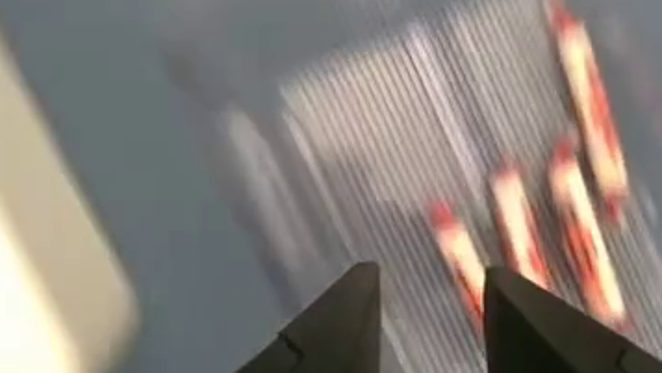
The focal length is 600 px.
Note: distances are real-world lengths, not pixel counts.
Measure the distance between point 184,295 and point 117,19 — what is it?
11.1 cm

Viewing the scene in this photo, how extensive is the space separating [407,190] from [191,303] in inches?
3.79

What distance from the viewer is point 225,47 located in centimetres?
24.2

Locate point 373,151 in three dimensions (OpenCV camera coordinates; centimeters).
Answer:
(1.8, -1.4, 24.2)

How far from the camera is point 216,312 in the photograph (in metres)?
0.243

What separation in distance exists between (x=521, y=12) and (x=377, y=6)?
0.197 feet

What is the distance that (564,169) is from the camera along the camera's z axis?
23.6 cm

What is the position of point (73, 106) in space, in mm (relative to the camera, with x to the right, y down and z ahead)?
(-99, -31, 242)

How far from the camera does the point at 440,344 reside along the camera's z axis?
0.797 feet

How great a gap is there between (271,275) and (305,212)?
0.028 meters

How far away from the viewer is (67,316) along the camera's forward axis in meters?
0.174

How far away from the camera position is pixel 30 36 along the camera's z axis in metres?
0.242

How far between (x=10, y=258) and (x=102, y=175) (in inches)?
3.33

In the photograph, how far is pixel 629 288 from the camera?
24.2cm

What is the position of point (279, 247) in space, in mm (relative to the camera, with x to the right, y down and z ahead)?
(-20, 24, 243)

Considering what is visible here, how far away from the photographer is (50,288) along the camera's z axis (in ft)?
0.567

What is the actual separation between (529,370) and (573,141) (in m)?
0.180

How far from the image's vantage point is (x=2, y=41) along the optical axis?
0.787 ft
